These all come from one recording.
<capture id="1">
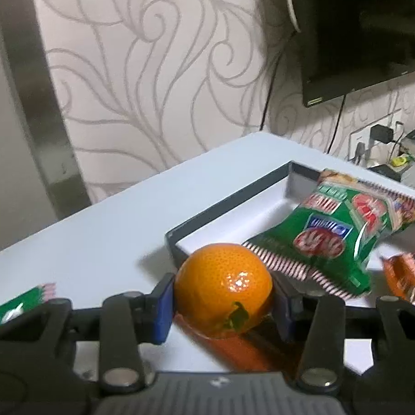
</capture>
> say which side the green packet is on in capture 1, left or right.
Right
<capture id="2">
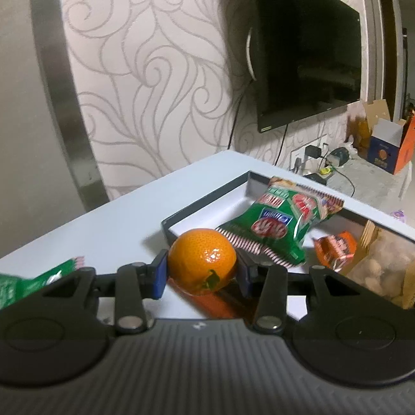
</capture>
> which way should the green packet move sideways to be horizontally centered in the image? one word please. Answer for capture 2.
Left
